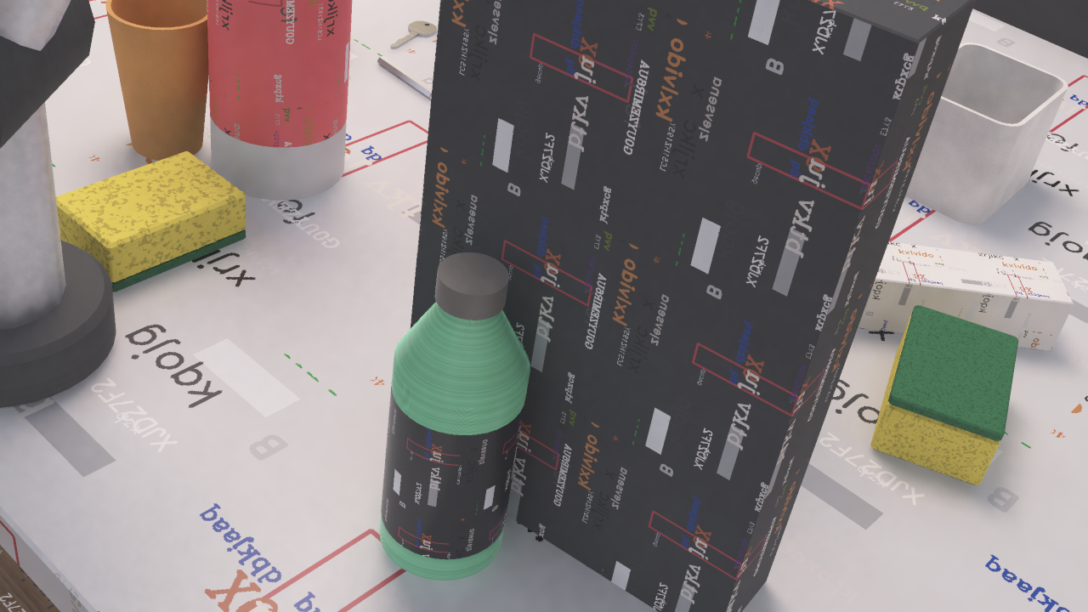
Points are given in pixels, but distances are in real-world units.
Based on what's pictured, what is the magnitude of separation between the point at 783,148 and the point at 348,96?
1.832 ft

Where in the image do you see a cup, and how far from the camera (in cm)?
(162, 72), 81.6 cm

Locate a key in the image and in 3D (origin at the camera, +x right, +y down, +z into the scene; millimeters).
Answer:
(416, 31), at (-104, -222, 1052)

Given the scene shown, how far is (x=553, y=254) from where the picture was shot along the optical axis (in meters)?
0.553

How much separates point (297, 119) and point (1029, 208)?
0.540 metres

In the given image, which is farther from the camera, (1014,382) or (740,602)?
(1014,382)

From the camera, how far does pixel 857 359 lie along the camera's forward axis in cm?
79.2

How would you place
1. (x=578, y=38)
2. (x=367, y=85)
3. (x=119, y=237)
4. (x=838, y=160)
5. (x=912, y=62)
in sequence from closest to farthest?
(x=912, y=62) → (x=838, y=160) → (x=578, y=38) → (x=119, y=237) → (x=367, y=85)

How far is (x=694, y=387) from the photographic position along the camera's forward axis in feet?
1.768

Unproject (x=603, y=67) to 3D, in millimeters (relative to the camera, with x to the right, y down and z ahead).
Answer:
(23, -91, 494)

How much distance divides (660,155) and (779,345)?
0.285 feet

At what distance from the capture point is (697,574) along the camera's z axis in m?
0.588

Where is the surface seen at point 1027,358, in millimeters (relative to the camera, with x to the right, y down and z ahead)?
(304, 33, 817)

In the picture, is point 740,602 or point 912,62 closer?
point 912,62

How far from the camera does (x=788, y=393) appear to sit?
1.677 feet

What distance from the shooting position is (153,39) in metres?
0.798

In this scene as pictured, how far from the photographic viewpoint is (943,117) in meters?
0.911

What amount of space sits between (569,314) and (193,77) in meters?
0.386

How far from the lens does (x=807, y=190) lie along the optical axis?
0.465 m
